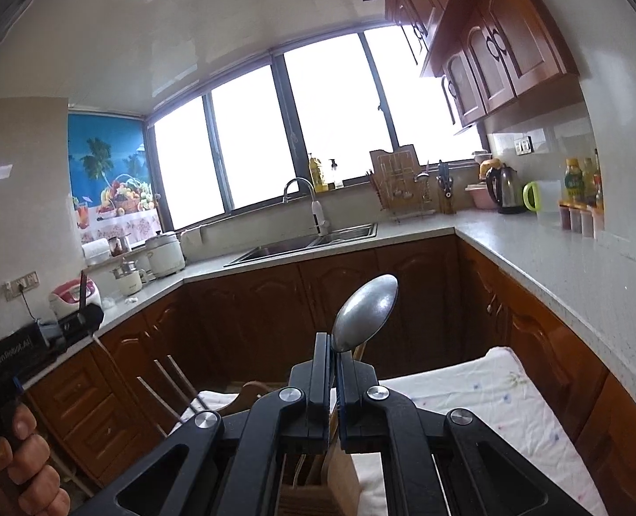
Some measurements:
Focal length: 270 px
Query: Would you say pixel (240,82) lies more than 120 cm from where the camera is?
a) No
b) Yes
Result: b
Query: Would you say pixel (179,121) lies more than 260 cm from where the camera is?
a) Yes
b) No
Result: b
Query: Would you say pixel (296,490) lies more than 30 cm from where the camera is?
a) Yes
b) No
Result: b
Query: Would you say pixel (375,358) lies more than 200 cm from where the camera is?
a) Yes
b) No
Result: b
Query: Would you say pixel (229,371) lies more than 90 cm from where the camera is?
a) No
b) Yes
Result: b
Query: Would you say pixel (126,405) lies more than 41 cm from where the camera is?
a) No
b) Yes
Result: b
